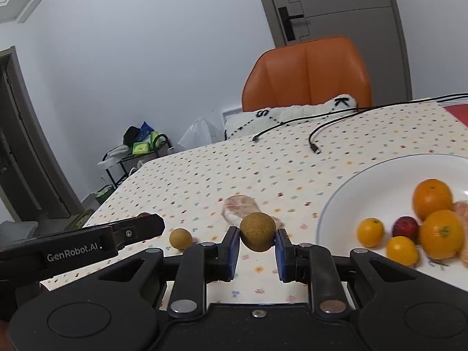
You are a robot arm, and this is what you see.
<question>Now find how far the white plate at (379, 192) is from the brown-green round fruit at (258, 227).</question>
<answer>Approximately 6.3 inches.</answer>
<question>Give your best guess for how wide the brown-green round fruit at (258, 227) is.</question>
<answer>The brown-green round fruit at (258, 227): about 0.7 inches.</answer>
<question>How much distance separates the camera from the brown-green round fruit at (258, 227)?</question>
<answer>It's 5.1 inches away.</answer>
